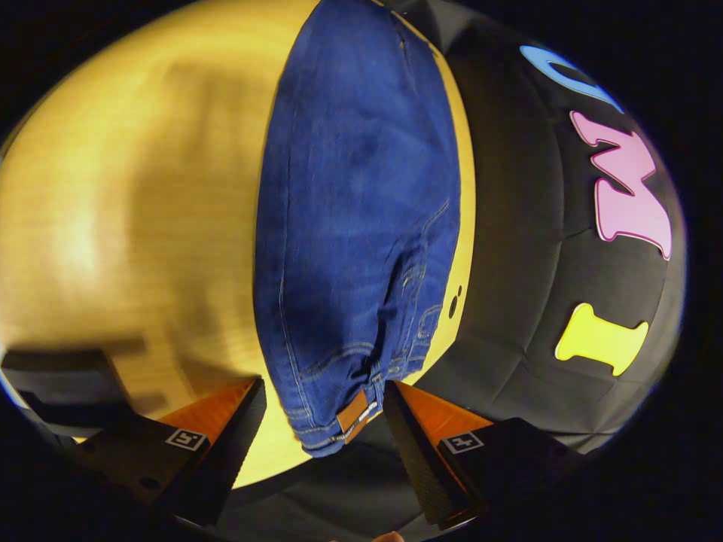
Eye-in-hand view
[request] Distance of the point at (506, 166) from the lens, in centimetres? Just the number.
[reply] 48.0
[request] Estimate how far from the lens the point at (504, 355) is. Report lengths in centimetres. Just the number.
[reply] 52.0
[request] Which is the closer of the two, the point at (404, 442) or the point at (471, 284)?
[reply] point at (404, 442)
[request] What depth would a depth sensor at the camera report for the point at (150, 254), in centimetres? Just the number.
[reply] 7.3
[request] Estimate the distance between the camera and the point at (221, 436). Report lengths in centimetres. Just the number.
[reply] 5.9
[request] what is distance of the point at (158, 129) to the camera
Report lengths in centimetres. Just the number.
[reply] 5.9
